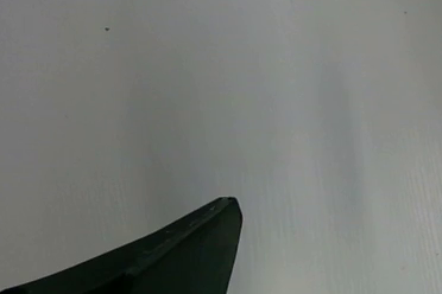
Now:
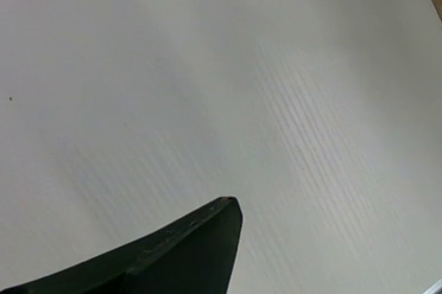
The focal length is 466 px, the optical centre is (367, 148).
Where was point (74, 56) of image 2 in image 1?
out of view
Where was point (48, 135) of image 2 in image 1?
[416, 42]
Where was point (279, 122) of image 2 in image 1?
out of view
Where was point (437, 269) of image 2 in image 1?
out of view
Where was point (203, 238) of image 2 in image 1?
on the gripper
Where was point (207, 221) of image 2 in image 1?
on the gripper
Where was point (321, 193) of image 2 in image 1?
out of view
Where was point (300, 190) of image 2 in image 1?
out of view
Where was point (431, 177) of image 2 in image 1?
out of view
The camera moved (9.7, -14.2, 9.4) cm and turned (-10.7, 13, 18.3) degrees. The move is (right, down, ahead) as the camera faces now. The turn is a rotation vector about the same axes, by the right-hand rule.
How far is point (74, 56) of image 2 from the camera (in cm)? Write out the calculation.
Match in image 1: out of view, so can't triangulate
Estimated depth ≈ 26.5 cm
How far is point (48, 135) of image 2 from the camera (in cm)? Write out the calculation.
Match in image 1: (416, 42)
Lens distortion: too large to triangulate
Estimated depth ≈ 25.9 cm
